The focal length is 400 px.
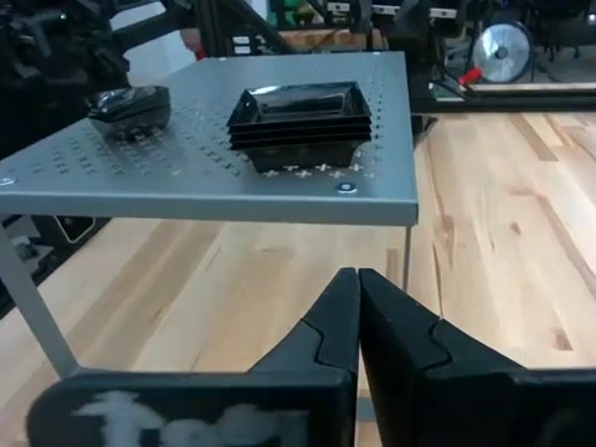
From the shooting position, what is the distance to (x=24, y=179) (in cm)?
21.8

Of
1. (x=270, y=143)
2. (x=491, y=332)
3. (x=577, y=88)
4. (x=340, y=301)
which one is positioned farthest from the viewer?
(x=577, y=88)

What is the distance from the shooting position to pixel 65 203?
20.1 centimetres

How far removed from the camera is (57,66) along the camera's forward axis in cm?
75.4

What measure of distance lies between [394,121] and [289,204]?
0.332 ft

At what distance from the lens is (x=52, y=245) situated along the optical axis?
0.432 metres

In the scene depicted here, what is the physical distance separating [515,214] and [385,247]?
6.07 inches

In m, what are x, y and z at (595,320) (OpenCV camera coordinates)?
(0.228, 0.075, 0.292)

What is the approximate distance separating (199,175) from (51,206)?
73mm

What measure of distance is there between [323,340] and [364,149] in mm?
153

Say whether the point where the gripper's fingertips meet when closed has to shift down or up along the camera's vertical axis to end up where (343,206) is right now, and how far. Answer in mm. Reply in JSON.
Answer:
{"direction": "up", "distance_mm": 25}

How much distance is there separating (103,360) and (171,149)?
0.182 meters

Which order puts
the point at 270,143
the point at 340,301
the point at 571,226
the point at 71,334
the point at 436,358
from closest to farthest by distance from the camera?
the point at 436,358 → the point at 340,301 → the point at 270,143 → the point at 71,334 → the point at 571,226

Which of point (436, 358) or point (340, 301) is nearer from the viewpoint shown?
point (436, 358)

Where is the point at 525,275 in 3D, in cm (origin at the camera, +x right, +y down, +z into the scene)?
(20.0, 4.5, 34.1)

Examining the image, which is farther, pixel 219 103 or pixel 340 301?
pixel 219 103

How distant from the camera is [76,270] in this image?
0.415m

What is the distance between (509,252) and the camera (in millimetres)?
368

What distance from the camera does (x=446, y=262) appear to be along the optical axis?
367mm

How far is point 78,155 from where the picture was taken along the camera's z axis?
240 mm

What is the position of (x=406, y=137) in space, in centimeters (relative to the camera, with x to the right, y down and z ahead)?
(5.9, -4.7, 21.5)

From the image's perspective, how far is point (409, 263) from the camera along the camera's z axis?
36.3 centimetres

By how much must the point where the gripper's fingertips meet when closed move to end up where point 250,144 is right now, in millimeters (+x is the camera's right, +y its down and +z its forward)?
(-40, -53, 73)

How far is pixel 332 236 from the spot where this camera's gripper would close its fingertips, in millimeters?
312

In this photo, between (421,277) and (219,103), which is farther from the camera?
(421,277)

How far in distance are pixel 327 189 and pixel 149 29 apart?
34.23 inches

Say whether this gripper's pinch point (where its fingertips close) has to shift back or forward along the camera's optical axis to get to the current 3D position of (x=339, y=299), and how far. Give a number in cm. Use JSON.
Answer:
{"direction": "back", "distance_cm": 2.5}
